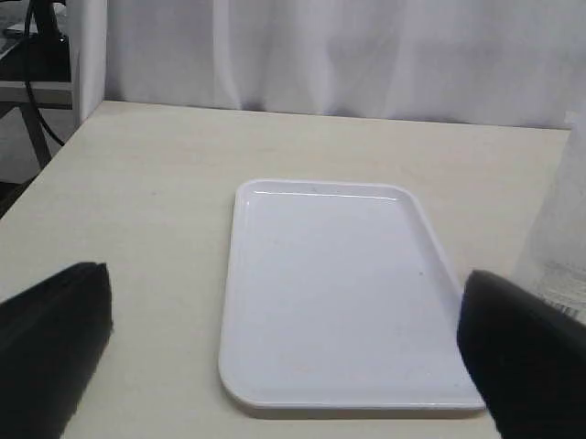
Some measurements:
Going by depth from the camera, is the point at (477, 328) the nearer one relative to the point at (529, 118)? True or false? -> true
Check whether the distance from the camera to the tray at (330, 294) is below 24 cm. True or false? -> false
I'm trying to tell which is farther from the camera, the point at (504, 211) or the container at (558, 238). Answer in a sentence. -> Ranking the point at (504, 211) and the container at (558, 238) by depth, the farther comes out as the point at (504, 211).
Give the depth of the point at (105, 77) relative to the camera. Answer in a sentence. -> The camera sees the point at (105, 77) at a depth of 65.5 cm.
I'd like the distance from the camera to the point at (463, 191). Answer in a sentence. -> The distance between the camera and the point at (463, 191) comes out to 53.1 cm.
The point at (466, 251) vs the point at (390, 419): is the first one farther from the camera? True or false? -> true
